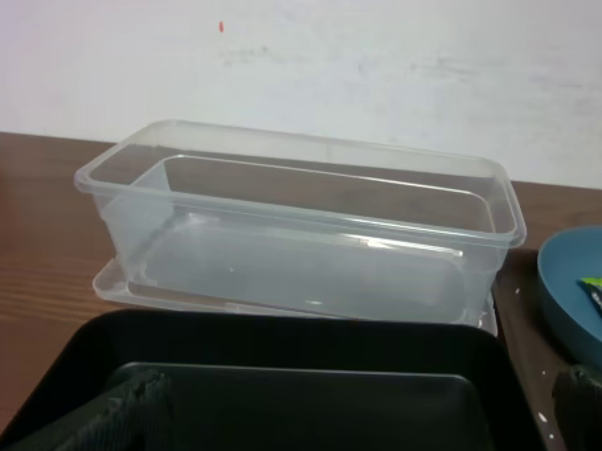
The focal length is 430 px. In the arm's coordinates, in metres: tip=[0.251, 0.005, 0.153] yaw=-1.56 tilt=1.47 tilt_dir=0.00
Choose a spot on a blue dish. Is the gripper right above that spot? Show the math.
Blue dish: at (586, 251)
Where the gripper would land: below the image
Error right in the image ≈ 0.227 m
Error up in the image ≈ 0.275 m
Image right, in the arm's axes = (cos(yaw), sin(yaw)) = (cos(-1.56), sin(-1.56)) = (0.011, -1.000)
Image up, in the arm's axes = (-sin(yaw), cos(yaw)) = (1.000, 0.011)
Move = error right * image right + error up * image up = 0.227 * (0.011, -1.000) + 0.275 * (1.000, 0.011) = (0.277, -0.224) m
New position = tip + move = (0.251, 0.005) + (0.277, -0.224) = (0.528, -0.219) m
Distance to move = sqrt(0.277^2 + (-0.224)^2) = 0.356 m
Lined up (within 0.02 m)? 0.356 >= 0.02, so no
